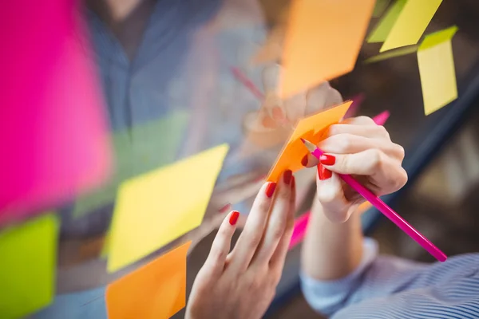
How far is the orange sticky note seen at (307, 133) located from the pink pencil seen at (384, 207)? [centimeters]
Looks like 8.0 cm.
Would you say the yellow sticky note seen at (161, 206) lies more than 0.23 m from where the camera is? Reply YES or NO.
YES.
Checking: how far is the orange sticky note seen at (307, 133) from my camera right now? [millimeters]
That's 483 mm.
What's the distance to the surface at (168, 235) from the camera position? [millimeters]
430 mm from the camera.
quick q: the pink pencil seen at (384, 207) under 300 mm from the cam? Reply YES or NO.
NO.
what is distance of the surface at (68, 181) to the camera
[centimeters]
35.6 cm or so.
